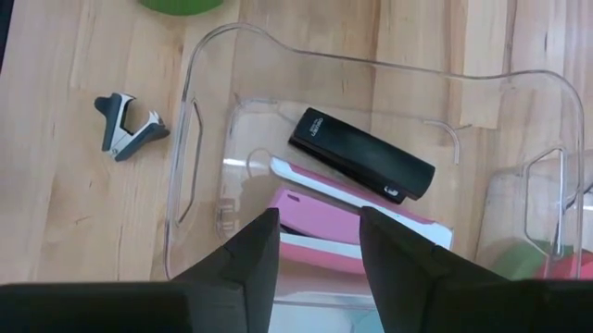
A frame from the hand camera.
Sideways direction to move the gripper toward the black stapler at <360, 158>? Right.
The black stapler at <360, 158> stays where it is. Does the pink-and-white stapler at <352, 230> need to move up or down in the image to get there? Up.
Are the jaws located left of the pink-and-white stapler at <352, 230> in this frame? Yes.
